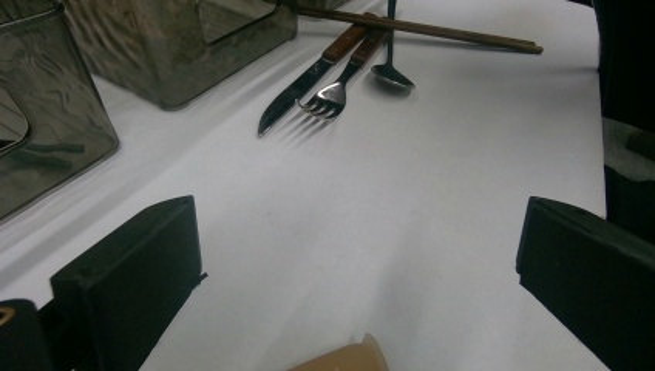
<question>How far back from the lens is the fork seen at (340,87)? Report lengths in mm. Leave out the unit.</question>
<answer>247</answer>
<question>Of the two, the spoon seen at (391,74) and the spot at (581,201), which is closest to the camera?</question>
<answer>spot at (581,201)</answer>
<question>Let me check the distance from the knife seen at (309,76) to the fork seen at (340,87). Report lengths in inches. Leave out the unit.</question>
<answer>1.0</answer>
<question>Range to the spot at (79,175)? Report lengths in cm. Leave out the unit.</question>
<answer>17.5</answer>
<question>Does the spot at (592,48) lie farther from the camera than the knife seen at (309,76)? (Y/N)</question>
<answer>Y.</answer>
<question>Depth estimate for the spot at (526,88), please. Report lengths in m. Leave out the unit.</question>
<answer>0.279</answer>
